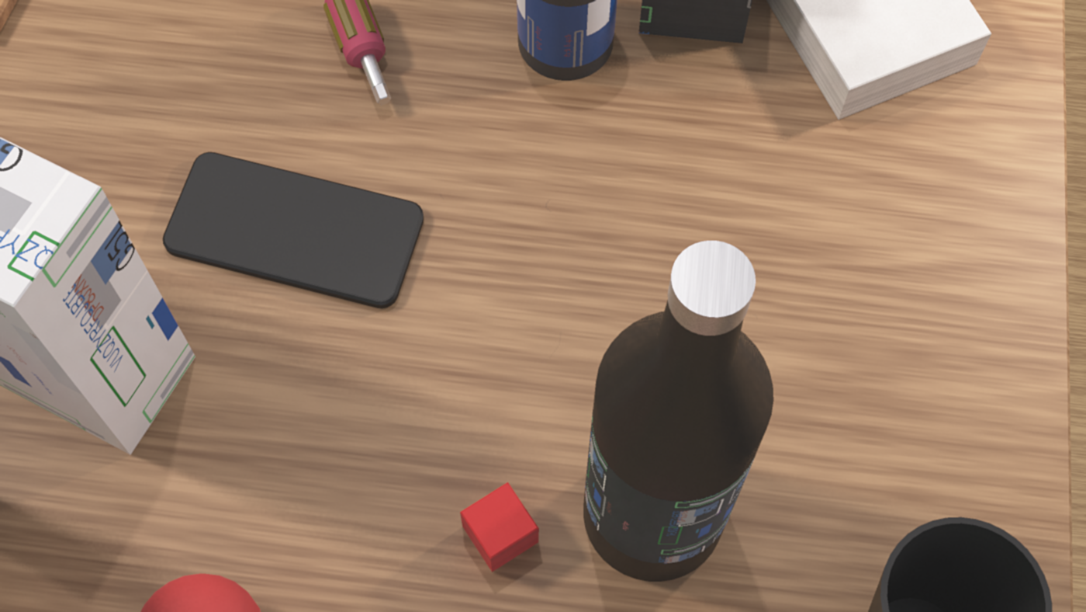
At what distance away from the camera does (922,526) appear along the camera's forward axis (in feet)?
2.305

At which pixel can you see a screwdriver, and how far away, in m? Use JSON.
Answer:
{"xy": [359, 40], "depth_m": 0.904}

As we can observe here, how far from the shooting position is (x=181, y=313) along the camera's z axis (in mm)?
861

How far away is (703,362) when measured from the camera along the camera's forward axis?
1.880 ft

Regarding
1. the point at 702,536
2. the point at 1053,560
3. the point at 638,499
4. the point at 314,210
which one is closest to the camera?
the point at 638,499

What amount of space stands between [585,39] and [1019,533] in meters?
0.368

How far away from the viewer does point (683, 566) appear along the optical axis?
779 mm

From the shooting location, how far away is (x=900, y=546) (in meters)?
0.699

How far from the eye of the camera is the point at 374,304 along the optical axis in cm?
85.6

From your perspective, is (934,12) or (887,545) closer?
(887,545)

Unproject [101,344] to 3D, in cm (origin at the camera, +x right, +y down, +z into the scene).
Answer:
(-21.4, 1.9, 73.4)

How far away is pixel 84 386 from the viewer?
2.420 feet

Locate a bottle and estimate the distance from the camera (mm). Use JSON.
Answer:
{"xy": [677, 421], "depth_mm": 608}

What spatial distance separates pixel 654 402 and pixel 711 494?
0.076 m

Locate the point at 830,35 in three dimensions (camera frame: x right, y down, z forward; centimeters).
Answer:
(17.0, -16.0, 89.6)

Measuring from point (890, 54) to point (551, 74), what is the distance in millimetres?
201

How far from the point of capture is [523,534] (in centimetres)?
78.0

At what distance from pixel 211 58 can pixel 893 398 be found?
0.455 m

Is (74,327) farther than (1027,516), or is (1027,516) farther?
(1027,516)
